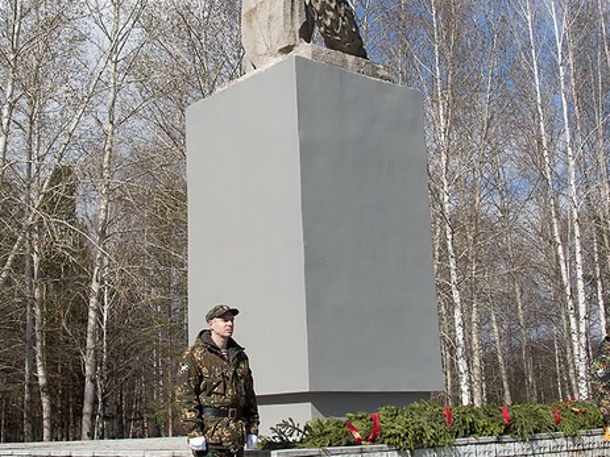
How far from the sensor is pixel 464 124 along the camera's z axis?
21531 millimetres

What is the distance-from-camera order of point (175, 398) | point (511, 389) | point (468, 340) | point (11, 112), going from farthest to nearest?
point (511, 389) → point (468, 340) → point (11, 112) → point (175, 398)

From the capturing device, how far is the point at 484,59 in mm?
21950

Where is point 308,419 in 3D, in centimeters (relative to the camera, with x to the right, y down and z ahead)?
(4, 143, 670)

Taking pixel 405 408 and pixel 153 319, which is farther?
pixel 153 319

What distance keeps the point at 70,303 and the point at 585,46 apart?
17260 millimetres

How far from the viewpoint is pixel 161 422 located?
93.1 feet

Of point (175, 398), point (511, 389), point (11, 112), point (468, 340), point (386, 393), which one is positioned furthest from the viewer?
point (511, 389)

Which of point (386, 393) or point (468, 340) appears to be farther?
point (468, 340)

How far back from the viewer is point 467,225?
20.9 meters

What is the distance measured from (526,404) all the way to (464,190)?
47.0ft

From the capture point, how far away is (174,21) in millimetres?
20813

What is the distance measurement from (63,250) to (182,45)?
19.0ft

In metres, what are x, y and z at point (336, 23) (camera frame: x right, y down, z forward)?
(0.29, -1.88, 7.81)

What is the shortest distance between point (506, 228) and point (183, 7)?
984 centimetres

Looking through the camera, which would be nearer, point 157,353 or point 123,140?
point 123,140

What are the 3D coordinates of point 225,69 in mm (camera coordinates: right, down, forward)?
(-1875, -3800, 20529)

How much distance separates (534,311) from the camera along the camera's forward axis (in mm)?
36098

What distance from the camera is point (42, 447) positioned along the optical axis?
10.2 meters

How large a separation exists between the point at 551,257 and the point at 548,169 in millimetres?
5114

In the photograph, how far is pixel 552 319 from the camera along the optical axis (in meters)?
35.4

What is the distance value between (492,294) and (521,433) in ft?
57.6

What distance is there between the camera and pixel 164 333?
25942 millimetres
